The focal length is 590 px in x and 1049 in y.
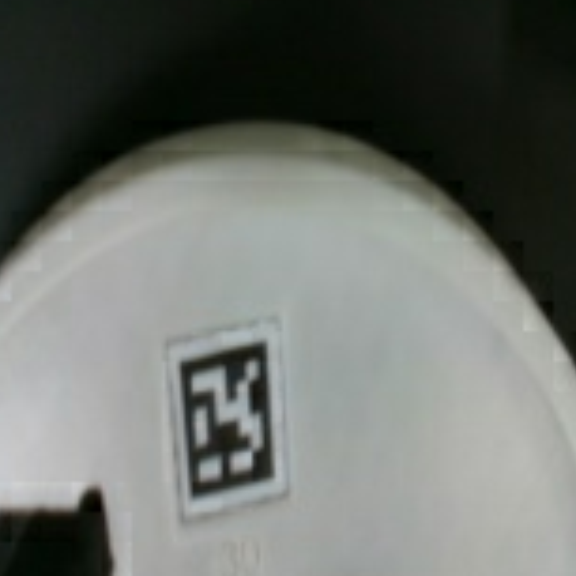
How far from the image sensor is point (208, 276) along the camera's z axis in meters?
0.134

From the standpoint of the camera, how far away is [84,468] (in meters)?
0.142

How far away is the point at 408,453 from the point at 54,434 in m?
0.083

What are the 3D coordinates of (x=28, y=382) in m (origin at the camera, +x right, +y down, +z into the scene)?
(-0.057, 0.012, 0.136)

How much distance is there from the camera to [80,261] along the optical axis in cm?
12.9

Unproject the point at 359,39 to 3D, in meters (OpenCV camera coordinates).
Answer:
(0.016, -0.031, 0.129)

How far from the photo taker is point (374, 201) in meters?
0.128

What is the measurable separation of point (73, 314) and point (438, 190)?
0.083 metres

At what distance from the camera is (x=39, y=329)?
0.440 feet

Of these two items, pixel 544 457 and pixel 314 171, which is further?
pixel 544 457

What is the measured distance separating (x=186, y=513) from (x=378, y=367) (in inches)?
1.98

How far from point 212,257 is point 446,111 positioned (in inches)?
2.21

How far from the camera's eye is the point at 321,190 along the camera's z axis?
12.8cm

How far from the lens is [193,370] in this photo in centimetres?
13.9

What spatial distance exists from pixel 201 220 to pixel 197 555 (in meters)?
0.048

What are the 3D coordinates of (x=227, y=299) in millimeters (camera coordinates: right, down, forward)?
(-14, 1, 136)

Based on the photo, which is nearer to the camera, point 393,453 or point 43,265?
point 43,265

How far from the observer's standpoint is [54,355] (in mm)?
136

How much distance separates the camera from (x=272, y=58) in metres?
0.130

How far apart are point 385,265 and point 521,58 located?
0.132 feet
